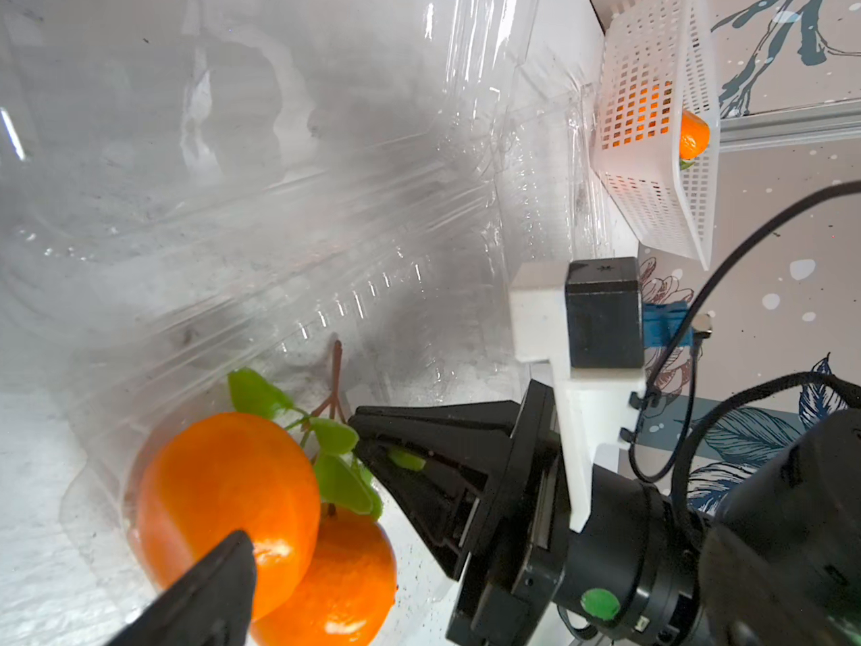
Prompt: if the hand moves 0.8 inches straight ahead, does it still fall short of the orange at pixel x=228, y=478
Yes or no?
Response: yes

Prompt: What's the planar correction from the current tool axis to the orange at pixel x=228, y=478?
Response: It's 7.5 centimetres left and 2.1 centimetres down in the gripper's frame.

